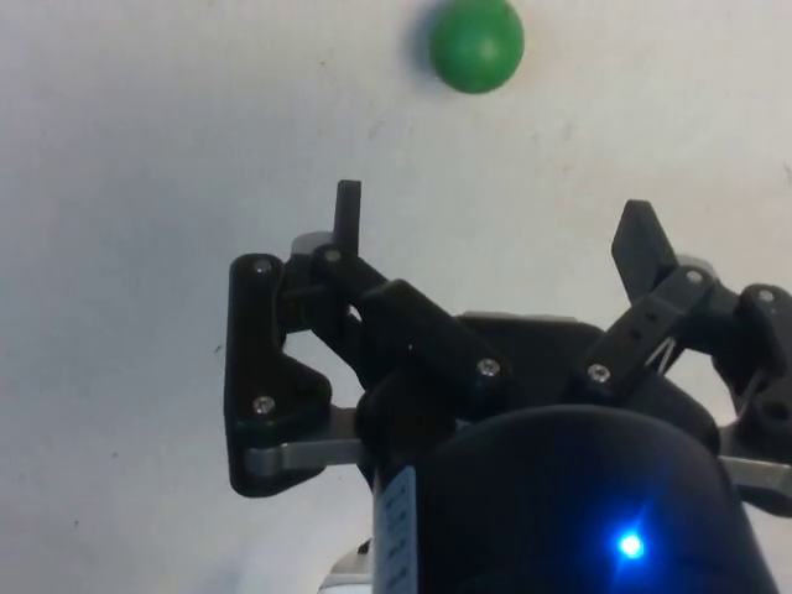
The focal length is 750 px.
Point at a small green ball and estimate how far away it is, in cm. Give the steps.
Position in the image: (477, 45)
Endpoints: (426, 47), (524, 47)
Span in pixels = 524 - 426 = 98 px
True span ≈ 4.3 cm
Depth = focal length * true span / span in pixels = 750 * 4.3 / 98 = 32.9 cm
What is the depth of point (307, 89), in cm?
37.3
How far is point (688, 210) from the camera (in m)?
0.43
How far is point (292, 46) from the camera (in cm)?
36.0
